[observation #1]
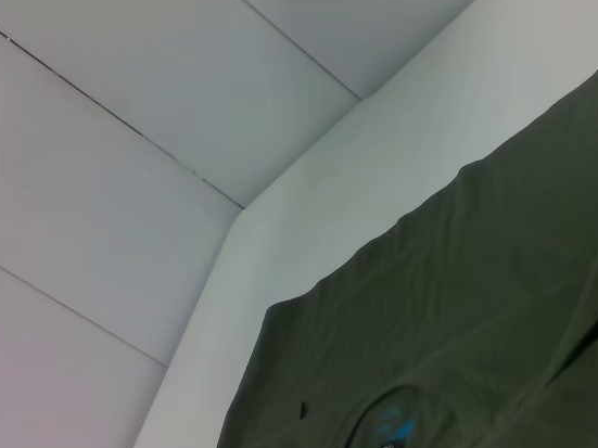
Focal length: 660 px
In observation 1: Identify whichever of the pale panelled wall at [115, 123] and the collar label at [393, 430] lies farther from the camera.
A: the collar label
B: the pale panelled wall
B
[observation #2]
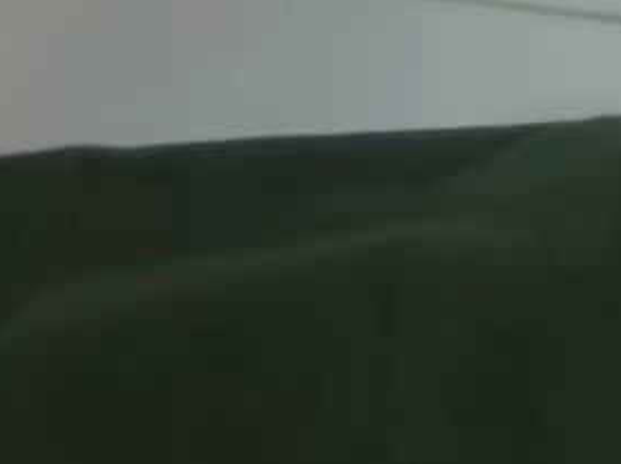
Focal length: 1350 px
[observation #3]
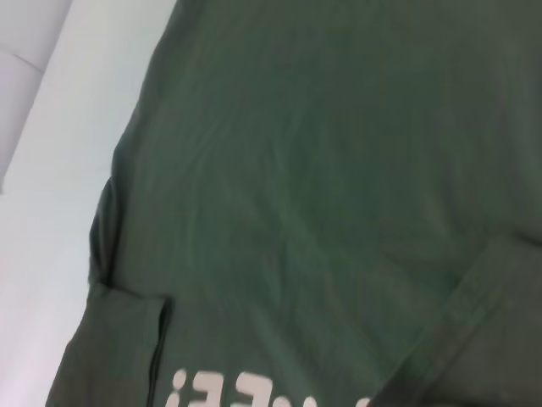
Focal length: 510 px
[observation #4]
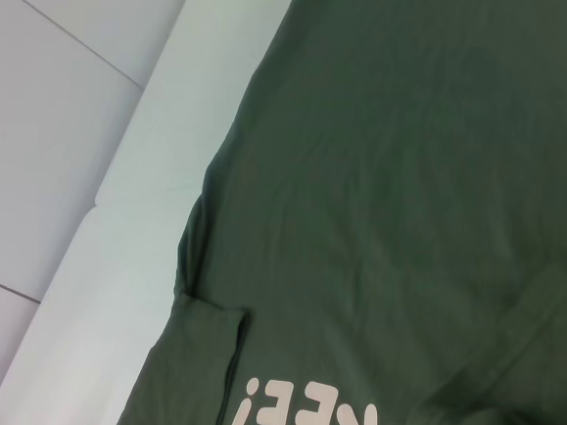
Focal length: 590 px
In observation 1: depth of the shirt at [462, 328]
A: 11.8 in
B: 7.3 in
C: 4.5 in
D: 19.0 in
D
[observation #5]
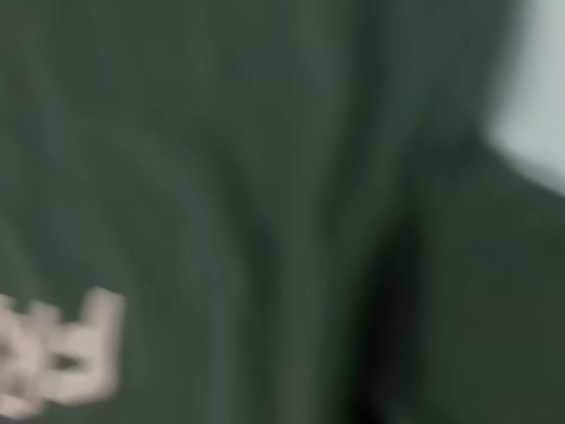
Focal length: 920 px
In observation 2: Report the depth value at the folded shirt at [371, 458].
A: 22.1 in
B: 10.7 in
B
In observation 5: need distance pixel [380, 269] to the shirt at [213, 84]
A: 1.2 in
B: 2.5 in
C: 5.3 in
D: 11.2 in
C
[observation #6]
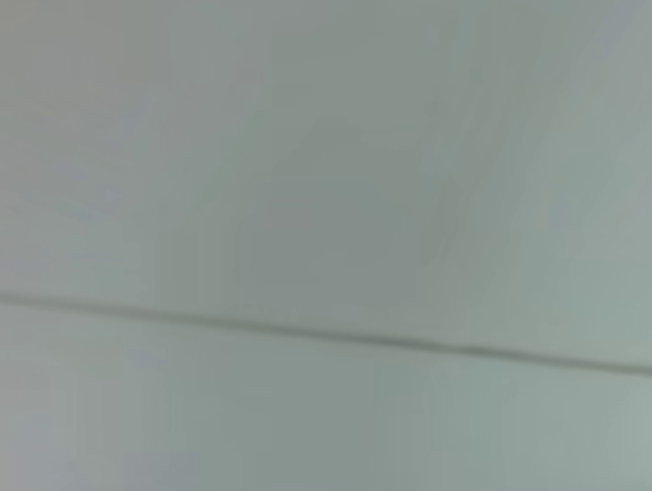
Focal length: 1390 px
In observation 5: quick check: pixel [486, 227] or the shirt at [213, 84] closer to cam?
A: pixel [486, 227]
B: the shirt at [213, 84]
A
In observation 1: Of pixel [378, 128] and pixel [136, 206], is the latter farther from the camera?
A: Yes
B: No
A
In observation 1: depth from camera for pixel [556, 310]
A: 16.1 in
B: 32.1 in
A
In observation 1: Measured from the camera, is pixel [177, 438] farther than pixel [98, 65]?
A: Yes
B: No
B
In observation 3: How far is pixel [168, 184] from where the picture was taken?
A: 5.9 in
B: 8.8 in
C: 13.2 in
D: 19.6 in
D
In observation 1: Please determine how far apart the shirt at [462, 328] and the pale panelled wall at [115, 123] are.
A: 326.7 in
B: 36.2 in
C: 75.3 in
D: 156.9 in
B
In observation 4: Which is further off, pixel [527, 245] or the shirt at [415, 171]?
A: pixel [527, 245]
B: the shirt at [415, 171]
B
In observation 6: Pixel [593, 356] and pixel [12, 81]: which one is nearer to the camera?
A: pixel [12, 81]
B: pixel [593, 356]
B
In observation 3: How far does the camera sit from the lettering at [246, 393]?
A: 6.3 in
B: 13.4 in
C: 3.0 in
B
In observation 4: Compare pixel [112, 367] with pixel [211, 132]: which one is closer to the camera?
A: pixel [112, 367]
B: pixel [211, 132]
A
